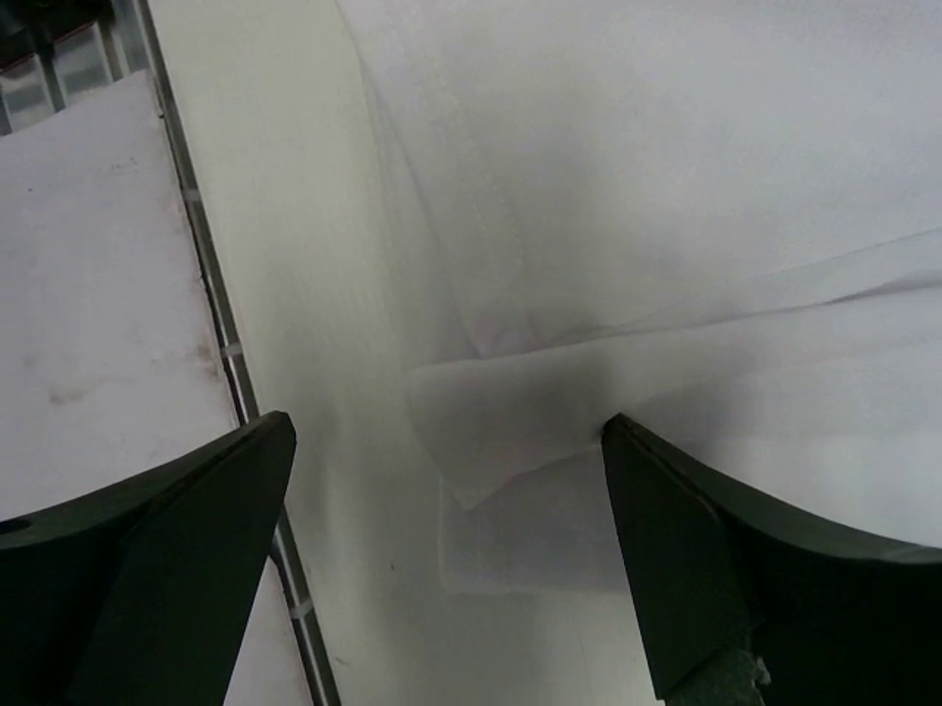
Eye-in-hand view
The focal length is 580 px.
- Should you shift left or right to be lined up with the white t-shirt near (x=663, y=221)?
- right
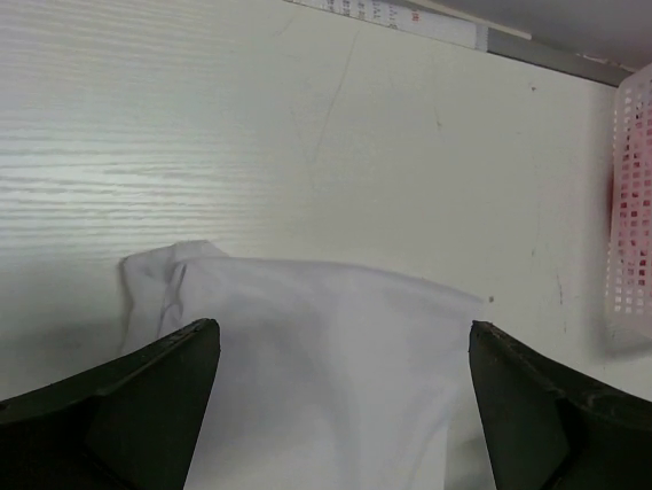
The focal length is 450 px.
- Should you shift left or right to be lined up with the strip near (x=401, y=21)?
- right
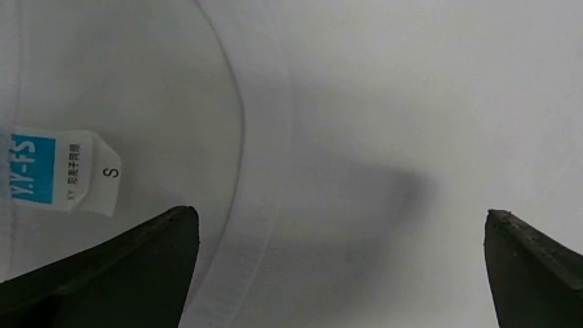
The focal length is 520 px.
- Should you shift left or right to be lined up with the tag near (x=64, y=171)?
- left
